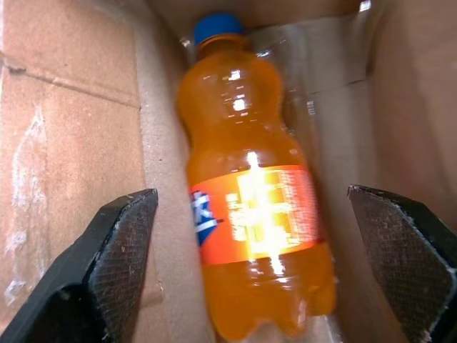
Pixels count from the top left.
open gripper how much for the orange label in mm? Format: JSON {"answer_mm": 34}
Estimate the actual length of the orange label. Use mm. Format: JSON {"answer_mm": 53}
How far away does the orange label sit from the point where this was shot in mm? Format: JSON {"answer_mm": 110}
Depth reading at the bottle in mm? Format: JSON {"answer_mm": 107}
